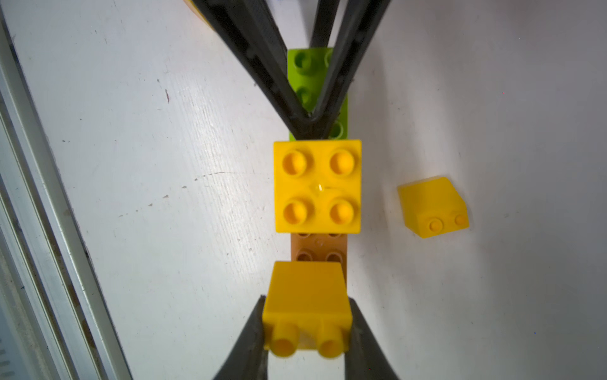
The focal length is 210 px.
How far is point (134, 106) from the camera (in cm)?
17.9
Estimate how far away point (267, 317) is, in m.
0.07
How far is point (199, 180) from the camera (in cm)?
18.1
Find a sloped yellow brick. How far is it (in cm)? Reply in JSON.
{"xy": [307, 286], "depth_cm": 8.5}
